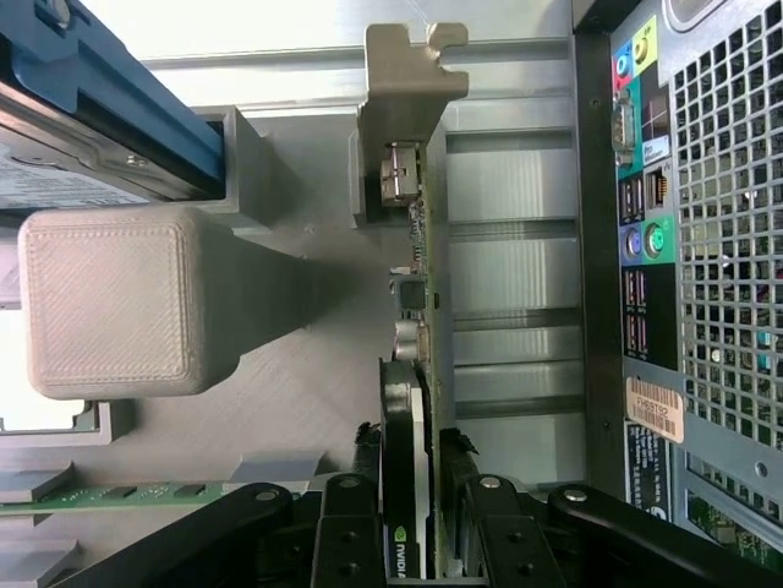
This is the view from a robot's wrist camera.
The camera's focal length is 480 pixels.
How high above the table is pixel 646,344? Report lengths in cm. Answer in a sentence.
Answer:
Pixel 646,344 is 3.6 cm above the table.
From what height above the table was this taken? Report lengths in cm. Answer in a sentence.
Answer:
The lens's height over the table is 21.3 cm.
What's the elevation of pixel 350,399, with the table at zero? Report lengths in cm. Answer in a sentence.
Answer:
Measured up from the table, pixel 350,399 is at 0.0 cm.
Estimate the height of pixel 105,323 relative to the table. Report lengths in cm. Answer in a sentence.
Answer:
Relative to the table, the height of pixel 105,323 is 14.2 cm.
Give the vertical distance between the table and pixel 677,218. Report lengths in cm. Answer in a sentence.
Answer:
Measured up from the table, pixel 677,218 is at 5.6 cm.
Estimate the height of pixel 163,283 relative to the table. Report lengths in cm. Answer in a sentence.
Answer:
Pixel 163,283 is 14.2 cm above the table.
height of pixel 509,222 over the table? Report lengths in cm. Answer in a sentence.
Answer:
Measured up from the table, pixel 509,222 is at 0.0 cm.
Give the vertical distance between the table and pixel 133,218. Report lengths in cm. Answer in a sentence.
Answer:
Measured up from the table, pixel 133,218 is at 14.2 cm.
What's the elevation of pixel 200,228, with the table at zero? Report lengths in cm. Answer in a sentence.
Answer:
Relative to the table, the height of pixel 200,228 is 13.9 cm.
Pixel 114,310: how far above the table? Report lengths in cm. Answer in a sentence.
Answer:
Measured up from the table, pixel 114,310 is at 14.2 cm.
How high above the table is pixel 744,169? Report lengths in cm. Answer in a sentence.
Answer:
Relative to the table, the height of pixel 744,169 is 8.6 cm.
